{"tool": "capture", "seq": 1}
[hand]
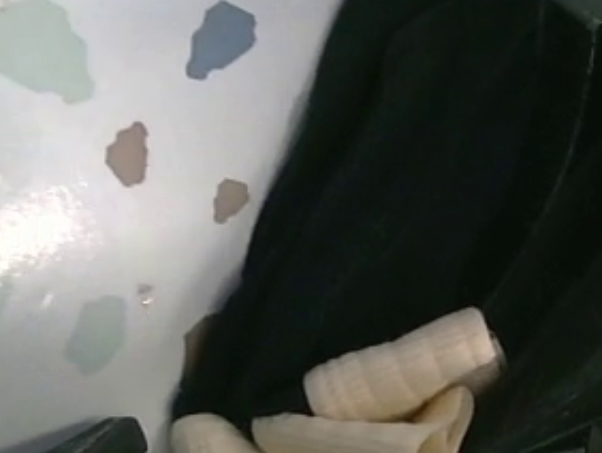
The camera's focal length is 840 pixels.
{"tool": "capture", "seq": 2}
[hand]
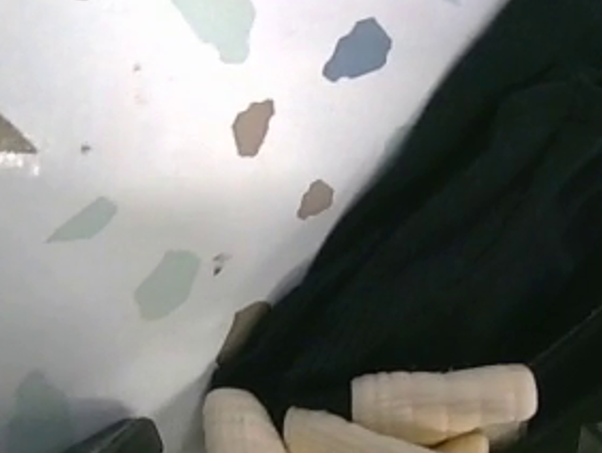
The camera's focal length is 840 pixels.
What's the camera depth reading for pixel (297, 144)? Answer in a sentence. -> Pixel (297, 144) appears at a camera distance of 16.2 cm.
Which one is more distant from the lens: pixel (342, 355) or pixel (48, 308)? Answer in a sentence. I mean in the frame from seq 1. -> Comparing pixel (48, 308) and pixel (342, 355), the more distant object is pixel (342, 355).
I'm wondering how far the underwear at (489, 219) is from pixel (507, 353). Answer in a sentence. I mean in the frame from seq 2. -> Pixel (507, 353) and the underwear at (489, 219) sit about 3.2 cm from each other.
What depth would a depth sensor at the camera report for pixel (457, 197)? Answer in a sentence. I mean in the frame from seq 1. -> The depth of pixel (457, 197) is 18.9 cm.
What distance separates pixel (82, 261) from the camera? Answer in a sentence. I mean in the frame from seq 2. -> The estimated depth of pixel (82, 261) from the camera is 13.5 cm.
